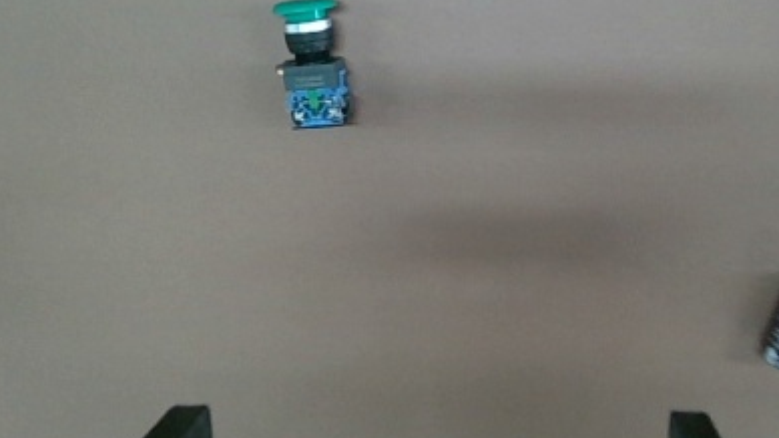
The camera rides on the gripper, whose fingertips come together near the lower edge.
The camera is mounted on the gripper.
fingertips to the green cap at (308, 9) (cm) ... 35.0
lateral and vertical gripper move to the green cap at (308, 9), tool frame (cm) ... left by 10.1; up by 10.7
